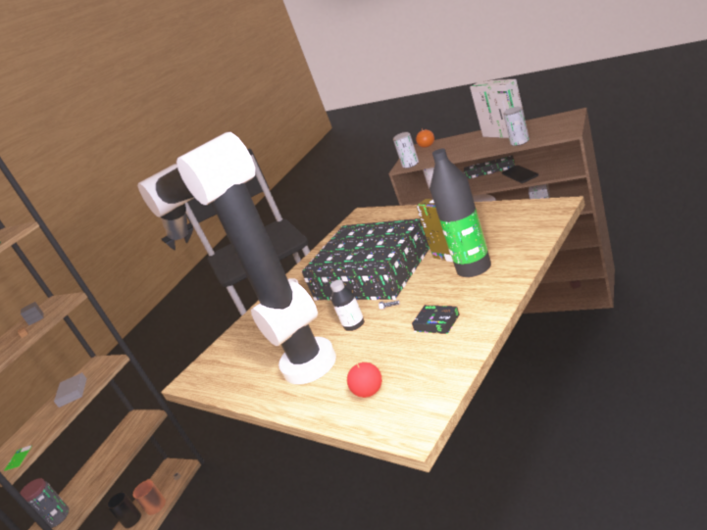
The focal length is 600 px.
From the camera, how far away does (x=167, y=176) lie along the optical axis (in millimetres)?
1356

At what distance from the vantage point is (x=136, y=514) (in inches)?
86.75

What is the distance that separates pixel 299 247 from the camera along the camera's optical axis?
2.728 meters

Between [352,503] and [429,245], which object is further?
[352,503]

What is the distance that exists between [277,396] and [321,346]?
0.144 m

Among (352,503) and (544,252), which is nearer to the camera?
(544,252)

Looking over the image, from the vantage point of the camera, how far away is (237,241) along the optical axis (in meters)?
1.164

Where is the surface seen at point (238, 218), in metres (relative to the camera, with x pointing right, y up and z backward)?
(-0.216, 0.087, -1.139)

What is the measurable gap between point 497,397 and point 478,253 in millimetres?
897

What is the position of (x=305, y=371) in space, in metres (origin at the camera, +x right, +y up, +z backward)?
(-0.103, -0.230, -1.292)

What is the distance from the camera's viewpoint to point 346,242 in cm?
162.8

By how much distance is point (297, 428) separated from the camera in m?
1.196

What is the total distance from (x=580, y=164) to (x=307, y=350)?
1359 mm

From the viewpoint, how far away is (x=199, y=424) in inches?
102.92

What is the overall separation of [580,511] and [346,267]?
0.941 m

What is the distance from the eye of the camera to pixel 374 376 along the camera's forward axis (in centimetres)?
116.8
